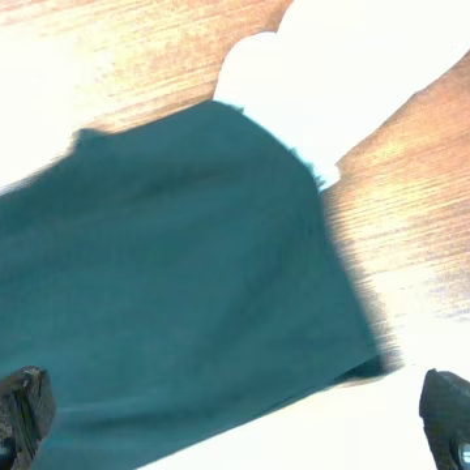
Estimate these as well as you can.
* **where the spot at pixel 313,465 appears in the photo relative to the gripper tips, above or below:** below
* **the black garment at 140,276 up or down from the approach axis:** down
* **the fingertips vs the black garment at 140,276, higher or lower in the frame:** lower
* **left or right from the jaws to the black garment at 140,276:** left
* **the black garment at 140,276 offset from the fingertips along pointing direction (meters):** 0.219
